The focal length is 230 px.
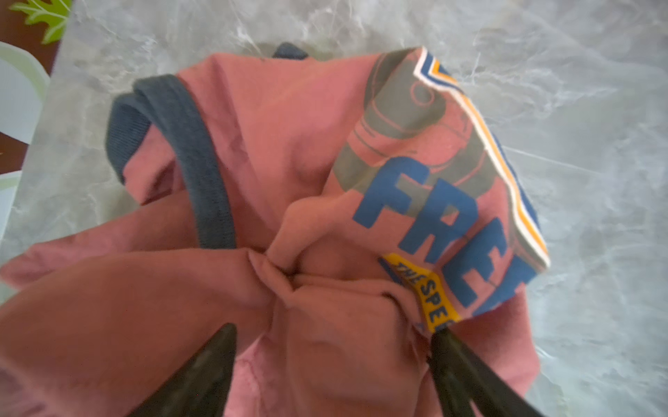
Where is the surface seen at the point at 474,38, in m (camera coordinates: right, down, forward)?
(0.088, -0.098, 0.146)

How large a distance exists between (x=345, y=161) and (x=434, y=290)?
0.056 m

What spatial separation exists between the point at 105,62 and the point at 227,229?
166 mm

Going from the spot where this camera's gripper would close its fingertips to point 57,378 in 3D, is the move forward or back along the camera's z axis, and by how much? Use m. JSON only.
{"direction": "back", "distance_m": 0.030}

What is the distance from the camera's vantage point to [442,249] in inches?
3.26

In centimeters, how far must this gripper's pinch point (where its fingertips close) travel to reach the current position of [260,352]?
4.0

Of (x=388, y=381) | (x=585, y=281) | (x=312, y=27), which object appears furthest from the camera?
(x=312, y=27)

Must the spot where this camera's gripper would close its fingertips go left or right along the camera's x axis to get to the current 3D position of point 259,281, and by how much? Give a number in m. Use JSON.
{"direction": "left", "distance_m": 0.032}

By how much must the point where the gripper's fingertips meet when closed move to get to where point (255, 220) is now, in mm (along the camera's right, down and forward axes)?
(-39, -44, 26)

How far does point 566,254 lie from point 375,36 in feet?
0.542

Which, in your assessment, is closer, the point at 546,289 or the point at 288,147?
the point at 288,147

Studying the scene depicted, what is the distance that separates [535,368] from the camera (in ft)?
0.318

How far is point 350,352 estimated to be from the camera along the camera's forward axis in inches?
3.13

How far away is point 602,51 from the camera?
0.453 ft

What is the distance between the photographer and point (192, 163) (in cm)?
11.3

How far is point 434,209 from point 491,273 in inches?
1.16

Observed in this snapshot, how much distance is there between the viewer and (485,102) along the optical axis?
14.2cm

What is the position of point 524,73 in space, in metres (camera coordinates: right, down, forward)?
(0.116, -0.075, 0.141)

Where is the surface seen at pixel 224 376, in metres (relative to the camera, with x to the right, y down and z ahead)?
(-0.040, 0.058, 0.086)

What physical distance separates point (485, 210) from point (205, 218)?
120mm

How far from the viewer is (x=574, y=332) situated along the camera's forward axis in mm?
126

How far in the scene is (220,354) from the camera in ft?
0.270

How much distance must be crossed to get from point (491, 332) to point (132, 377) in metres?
0.128

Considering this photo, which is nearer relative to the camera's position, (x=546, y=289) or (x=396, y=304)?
(x=396, y=304)

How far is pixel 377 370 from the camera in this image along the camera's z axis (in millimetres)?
79

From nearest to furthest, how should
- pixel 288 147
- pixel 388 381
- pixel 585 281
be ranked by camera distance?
pixel 388 381 → pixel 288 147 → pixel 585 281
